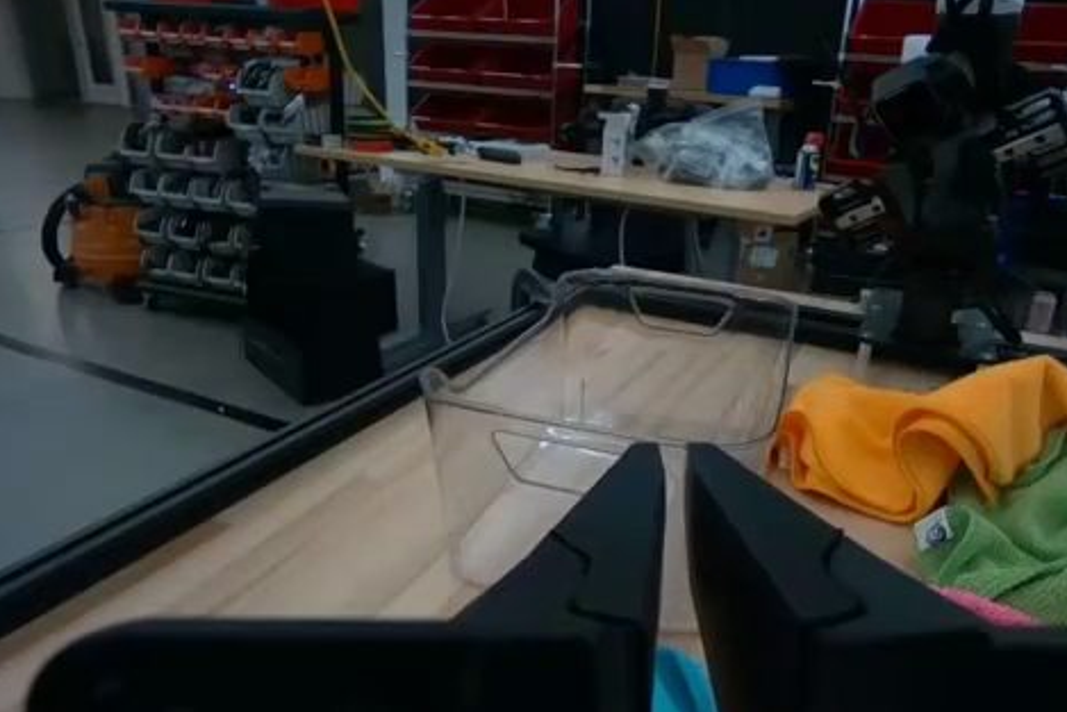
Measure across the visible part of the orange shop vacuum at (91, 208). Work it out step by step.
Real span ~ 51.3 cm
Opposite edges: (91, 167), (91, 283)
Apparent span = 283 - 167 = 116 px
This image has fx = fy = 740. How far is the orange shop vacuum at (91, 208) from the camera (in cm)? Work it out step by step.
Distance = focal length * real span / apparent span = 740 * 51.3 / 116 = 327.3 cm
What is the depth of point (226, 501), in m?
0.410
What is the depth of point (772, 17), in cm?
375.9
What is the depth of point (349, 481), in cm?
43.9
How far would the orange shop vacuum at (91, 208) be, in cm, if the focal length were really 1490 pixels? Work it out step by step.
Distance = focal length * real span / apparent span = 1490 * 51.3 / 116 = 658.9 cm
